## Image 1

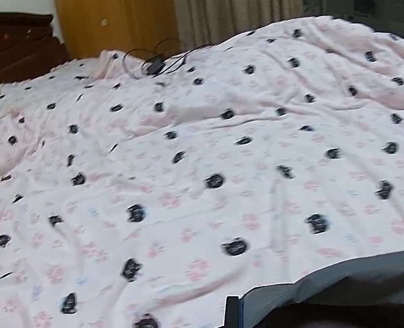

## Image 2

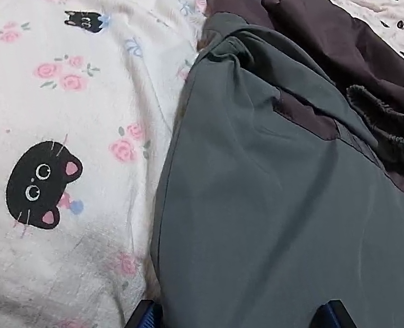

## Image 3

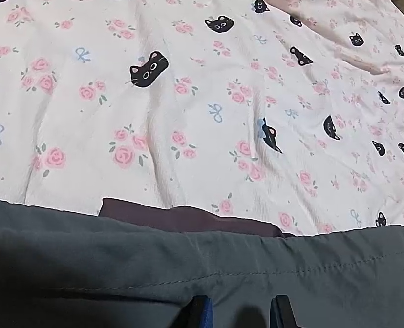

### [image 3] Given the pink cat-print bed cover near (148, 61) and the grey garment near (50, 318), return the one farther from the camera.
The pink cat-print bed cover

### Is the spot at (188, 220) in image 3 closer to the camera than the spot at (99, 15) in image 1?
Yep

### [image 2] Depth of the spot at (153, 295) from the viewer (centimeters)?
~10.4 cm

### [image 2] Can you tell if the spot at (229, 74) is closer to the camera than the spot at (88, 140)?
Nope

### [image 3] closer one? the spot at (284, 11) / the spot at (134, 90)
The spot at (134, 90)

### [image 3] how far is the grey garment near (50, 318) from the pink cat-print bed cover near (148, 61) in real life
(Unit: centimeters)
~19.1 cm

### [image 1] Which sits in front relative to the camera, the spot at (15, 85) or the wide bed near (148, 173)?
The wide bed near (148, 173)

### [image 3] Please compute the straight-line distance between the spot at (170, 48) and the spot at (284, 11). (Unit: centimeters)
~34.6 cm

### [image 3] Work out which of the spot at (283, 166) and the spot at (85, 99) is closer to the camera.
The spot at (85, 99)

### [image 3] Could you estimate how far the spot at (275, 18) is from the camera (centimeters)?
~42.5 cm

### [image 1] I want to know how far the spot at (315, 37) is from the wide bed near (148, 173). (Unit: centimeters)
~60.6 cm

